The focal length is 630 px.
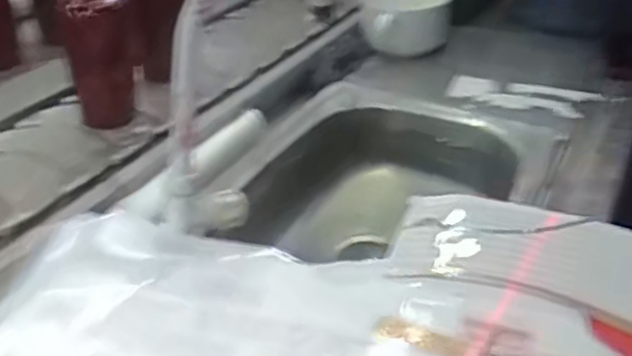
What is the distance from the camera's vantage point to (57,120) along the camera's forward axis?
32.09 inches

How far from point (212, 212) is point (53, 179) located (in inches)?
7.93

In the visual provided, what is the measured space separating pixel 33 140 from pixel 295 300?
1.337 feet

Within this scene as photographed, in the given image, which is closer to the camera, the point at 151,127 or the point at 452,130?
the point at 151,127

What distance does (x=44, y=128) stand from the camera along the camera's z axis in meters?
0.799

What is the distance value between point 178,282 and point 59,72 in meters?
0.371

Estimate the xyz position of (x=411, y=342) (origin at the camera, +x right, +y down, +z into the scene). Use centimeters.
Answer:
(7.9, 13.5, 52.8)

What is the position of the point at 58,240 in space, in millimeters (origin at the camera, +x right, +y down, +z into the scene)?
(-254, 62, 620)

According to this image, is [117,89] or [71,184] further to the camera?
[117,89]

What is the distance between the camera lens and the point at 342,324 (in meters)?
0.552

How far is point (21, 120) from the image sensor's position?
32.33 inches

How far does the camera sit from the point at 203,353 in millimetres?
526

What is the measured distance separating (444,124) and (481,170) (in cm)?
8.5

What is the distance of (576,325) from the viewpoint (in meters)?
0.554

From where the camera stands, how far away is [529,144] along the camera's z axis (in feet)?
2.887

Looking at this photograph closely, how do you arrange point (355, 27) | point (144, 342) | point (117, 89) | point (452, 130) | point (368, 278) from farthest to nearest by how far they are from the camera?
point (355, 27)
point (452, 130)
point (117, 89)
point (368, 278)
point (144, 342)

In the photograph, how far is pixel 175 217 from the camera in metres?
0.615

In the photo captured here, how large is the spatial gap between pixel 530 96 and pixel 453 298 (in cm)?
48.7

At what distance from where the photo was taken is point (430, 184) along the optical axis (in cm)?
87.7

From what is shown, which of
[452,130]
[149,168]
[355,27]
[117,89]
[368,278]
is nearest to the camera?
[368,278]

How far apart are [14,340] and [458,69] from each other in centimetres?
95.8

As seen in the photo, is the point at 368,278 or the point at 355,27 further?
the point at 355,27

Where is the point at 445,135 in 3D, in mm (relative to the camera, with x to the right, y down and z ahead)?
(184, -60, 909)
